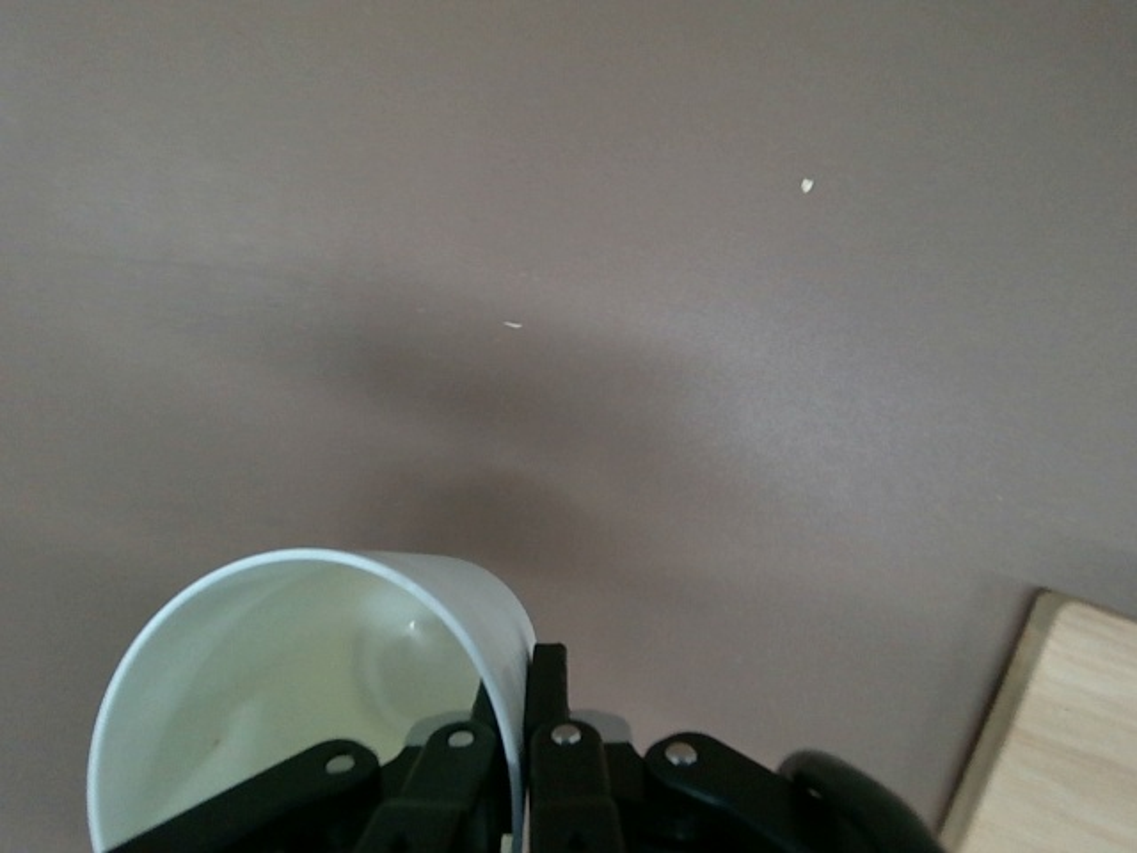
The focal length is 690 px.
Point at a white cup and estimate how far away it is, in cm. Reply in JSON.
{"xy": [294, 649], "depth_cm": 17.8}
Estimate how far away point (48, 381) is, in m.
0.299
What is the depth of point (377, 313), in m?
0.282
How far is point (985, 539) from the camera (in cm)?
26.0
